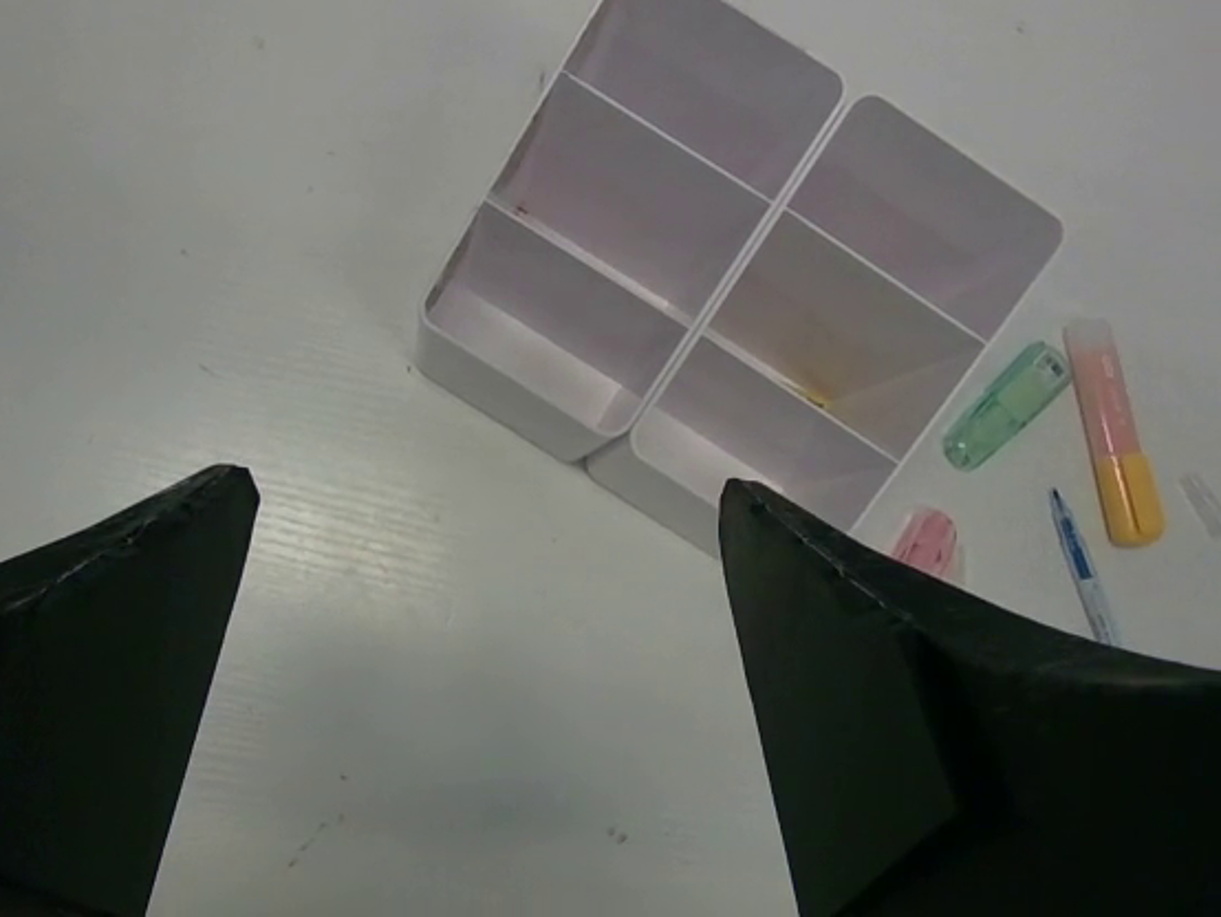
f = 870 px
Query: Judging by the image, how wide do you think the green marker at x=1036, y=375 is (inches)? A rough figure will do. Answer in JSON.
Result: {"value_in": 1}
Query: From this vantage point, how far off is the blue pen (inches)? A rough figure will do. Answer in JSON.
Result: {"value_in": 17}
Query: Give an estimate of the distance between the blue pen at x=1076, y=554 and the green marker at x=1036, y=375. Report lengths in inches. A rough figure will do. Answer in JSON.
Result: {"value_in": 4}
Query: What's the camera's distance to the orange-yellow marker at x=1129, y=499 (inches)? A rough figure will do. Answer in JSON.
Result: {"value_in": 17}
